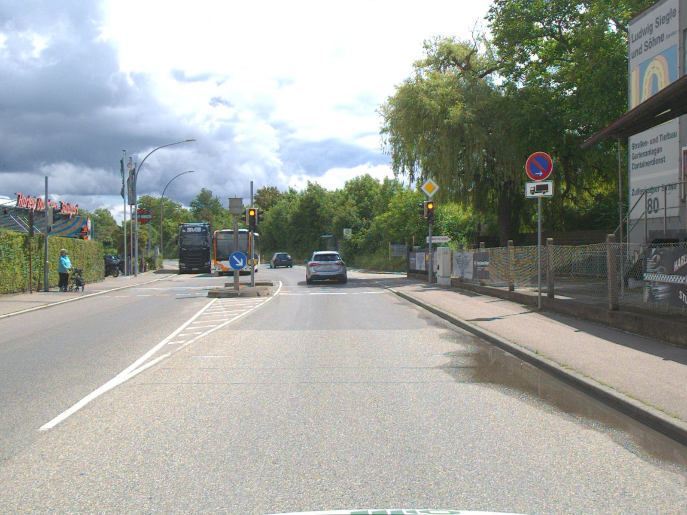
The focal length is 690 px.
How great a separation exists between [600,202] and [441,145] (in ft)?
26.2

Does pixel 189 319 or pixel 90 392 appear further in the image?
pixel 189 319

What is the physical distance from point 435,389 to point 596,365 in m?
2.22

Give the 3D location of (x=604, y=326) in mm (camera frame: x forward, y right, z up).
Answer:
(11834, 4510, -1135)

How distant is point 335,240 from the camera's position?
7176 cm

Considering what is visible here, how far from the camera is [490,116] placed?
3235 centimetres

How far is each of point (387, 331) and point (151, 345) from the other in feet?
14.3

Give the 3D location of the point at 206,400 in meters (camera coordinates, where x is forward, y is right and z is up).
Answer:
(7.08, -1.38, -1.37)

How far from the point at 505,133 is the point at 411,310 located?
18183mm

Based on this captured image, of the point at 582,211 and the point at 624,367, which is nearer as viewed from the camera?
the point at 624,367

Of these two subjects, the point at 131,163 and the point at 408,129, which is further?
the point at 131,163

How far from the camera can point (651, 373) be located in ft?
25.5

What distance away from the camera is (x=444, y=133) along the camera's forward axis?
31173 mm

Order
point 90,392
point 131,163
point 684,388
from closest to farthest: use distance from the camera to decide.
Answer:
1. point 684,388
2. point 90,392
3. point 131,163

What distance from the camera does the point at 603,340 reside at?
10.2 meters

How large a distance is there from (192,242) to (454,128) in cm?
3272

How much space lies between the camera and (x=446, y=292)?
21.9 metres

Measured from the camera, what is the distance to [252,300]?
22.0 m

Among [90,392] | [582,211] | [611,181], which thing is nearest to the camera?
[90,392]

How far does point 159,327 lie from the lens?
14.1m

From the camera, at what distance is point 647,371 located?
7.79m

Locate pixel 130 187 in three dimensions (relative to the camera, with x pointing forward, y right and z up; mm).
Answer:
(51129, -15539, 4860)

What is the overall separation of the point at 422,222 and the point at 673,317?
44328 millimetres
